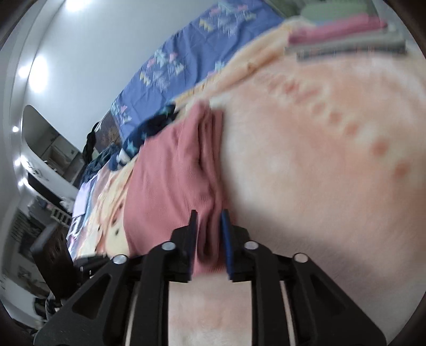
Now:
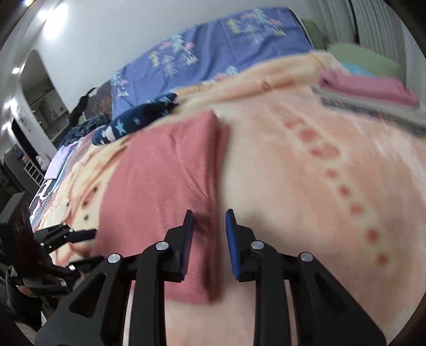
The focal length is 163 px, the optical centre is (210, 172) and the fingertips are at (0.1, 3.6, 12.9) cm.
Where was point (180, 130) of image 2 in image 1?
[181, 126]
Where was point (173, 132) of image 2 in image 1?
[176, 130]
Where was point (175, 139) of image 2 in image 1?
[177, 138]
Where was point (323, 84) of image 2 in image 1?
[295, 42]
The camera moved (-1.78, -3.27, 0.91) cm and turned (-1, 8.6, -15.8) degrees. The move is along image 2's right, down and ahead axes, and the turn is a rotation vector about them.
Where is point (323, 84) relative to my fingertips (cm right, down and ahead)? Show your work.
Match in image 1: (295, 42)
Lens distortion: too large to triangulate
Depth by eye ≈ 17.3 cm
Right of the camera ≈ 16.9 cm
Down from the camera ≈ -13.1 cm
Offset = (right, down, depth) - fingertips = (16.9, -13.1, 17.3) - (0.1, 3.6, 12.9) = (16.8, -16.7, 4.4) cm
If I closed now, would that point be between the fingertips? no
